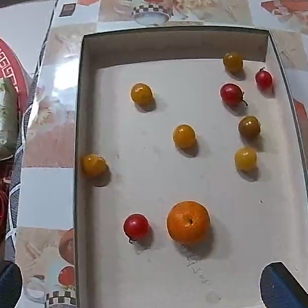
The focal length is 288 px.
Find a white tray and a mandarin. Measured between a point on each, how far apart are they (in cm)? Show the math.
White tray: pixel (300, 160), depth ~ 24.0 cm
Mandarin: pixel (188, 222), depth ~ 23.0 cm
Gap across the image ~ 12.3 cm
Depth gap = 24.0 - 23.0 = 1.0 cm
Total distance = sqrt(gap across the image**2 + depth gap**2) = sqrt(12.3**2 + 1.0**2) = 12.3 cm
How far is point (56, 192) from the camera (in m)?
0.282
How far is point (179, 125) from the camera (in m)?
0.282
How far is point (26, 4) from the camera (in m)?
1.022
